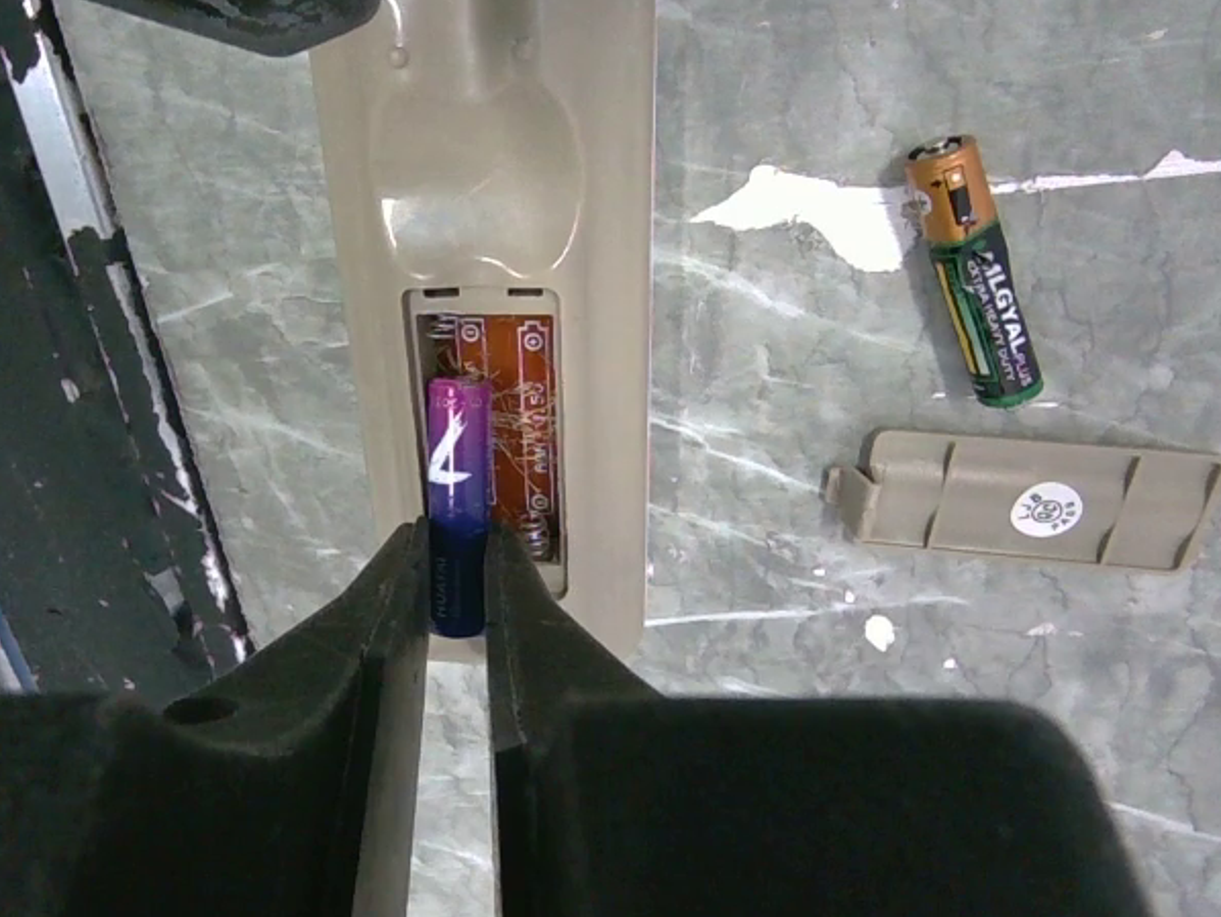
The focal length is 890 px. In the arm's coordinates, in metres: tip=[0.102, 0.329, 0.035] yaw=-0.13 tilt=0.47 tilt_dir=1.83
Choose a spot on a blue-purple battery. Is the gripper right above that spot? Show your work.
Blue-purple battery: at (460, 397)
Where the gripper would land: (486, 477)
Offset right in the picture ~ 0.001 m
Offset up in the picture ~ 0.026 m
Picture right, in the arm's axes = (cos(yaw), sin(yaw)) = (cos(-0.13), sin(-0.13)) = (0.992, -0.130)
Picture up, in the arm's axes = (-sin(yaw), cos(yaw)) = (0.130, 0.992)
Move = offset right * picture right + offset up * picture up = 0.001 * (0.992, -0.130) + 0.026 * (0.130, 0.992) = (0.004, 0.026) m
New position = tip + move = (0.102, 0.329) + (0.004, 0.026) = (0.106, 0.355) m
Length of the move = sqrt(0.004**2 + 0.026**2) = 0.026 m
Lined up (within 0.02 m)? 0.026 >= 0.02, so no
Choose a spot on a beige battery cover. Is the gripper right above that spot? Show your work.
Beige battery cover: at (1032, 499)
Where the gripper would land: (486, 477)
Offset right in the picture ~ 0.096 m
Offset up in the picture ~ 0.006 m (as if seen from straight overhead; perspective puts the point's pixel below the landing spot)
Picture right, in the arm's axes = (cos(yaw), sin(yaw)) = (cos(-0.13), sin(-0.13)) = (0.992, -0.130)
Picture up, in the arm's axes = (-sin(yaw), cos(yaw)) = (0.130, 0.992)
Move = offset right * picture right + offset up * picture up = 0.096 * (0.992, -0.130) + 0.006 * (0.130, 0.992) = (0.096, -0.007) m
New position = tip + move = (0.102, 0.329) + (0.096, -0.007) = (0.198, 0.322) m
Length of the move = sqrt(0.096**2 + (-0.007)**2) = 0.096 m
Lined up (within 0.02 m)? 0.096 >= 0.02, so no
